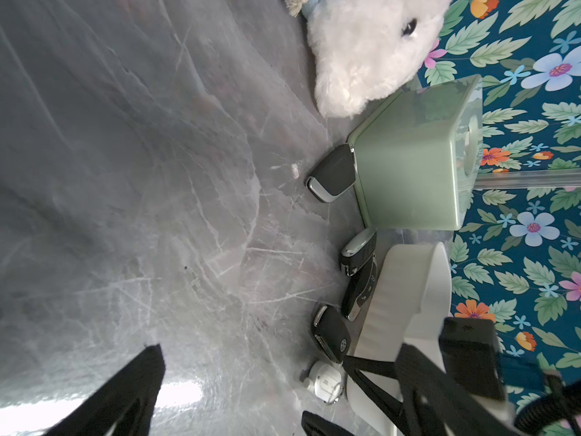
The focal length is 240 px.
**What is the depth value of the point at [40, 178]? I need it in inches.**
3.9in.

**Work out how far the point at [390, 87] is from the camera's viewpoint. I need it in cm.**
20.5cm.

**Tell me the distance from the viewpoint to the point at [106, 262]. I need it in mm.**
117mm.

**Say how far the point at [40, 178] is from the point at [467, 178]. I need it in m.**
0.345m.

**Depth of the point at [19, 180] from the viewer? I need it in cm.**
9.5cm.

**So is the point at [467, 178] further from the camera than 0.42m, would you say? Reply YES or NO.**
NO.

